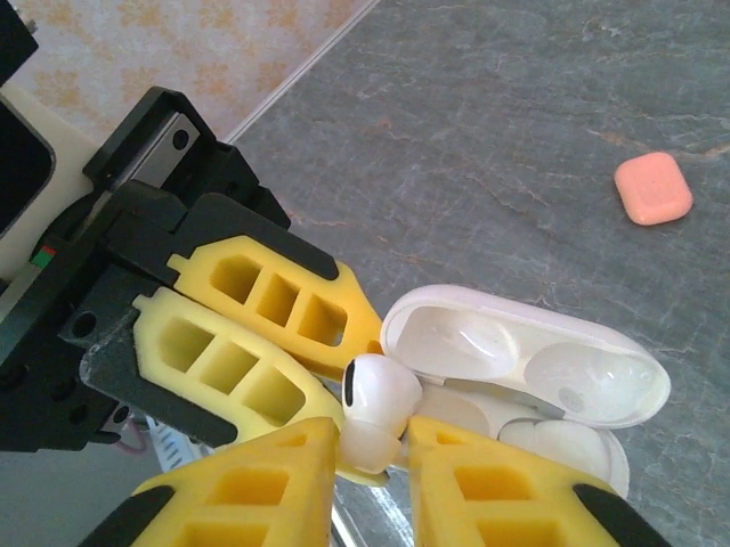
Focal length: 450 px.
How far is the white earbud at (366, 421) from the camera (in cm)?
9.3
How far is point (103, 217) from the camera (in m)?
0.11
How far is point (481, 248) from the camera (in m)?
0.41
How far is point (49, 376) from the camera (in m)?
0.11
